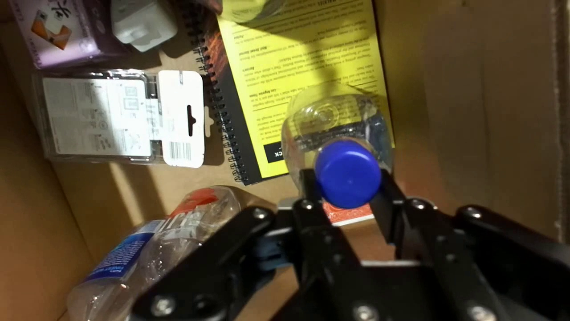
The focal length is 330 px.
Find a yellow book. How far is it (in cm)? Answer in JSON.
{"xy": [297, 49], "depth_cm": 30.1}
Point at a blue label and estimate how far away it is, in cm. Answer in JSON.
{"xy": [119, 260], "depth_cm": 30.2}
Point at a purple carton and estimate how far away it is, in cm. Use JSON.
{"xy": [64, 25], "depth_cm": 27.8}
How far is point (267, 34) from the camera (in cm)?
29.8
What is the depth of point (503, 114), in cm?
13.6
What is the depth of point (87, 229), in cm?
40.2
